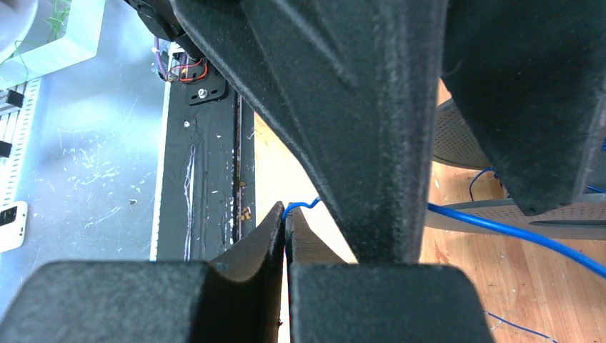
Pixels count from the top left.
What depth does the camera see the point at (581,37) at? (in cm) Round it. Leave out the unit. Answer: 6
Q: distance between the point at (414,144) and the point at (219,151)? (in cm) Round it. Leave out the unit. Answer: 40
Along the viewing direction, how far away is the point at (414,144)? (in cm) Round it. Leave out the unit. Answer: 5
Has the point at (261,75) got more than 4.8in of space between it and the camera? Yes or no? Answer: no
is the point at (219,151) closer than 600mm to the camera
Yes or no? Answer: yes
